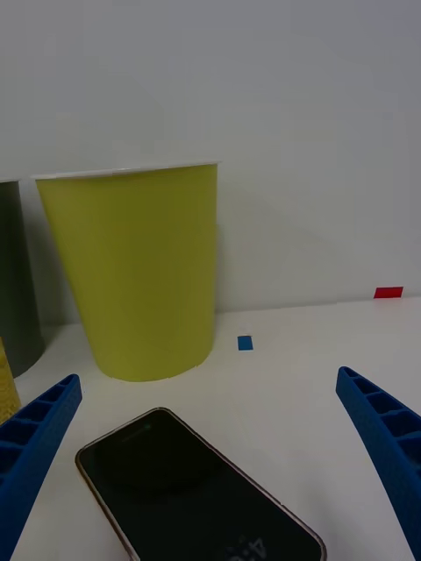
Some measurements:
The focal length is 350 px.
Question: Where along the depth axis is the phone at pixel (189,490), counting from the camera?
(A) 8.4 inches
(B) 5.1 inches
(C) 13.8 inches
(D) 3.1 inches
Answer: A

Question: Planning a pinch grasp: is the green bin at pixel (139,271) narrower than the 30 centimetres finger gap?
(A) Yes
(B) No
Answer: A

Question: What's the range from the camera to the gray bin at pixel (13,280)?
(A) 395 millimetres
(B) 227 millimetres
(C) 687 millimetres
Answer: A

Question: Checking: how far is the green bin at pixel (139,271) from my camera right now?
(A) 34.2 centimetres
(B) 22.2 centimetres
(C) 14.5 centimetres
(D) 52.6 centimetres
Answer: A

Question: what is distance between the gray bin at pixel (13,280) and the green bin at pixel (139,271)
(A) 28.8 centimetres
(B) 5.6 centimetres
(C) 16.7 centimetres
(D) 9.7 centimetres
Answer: C

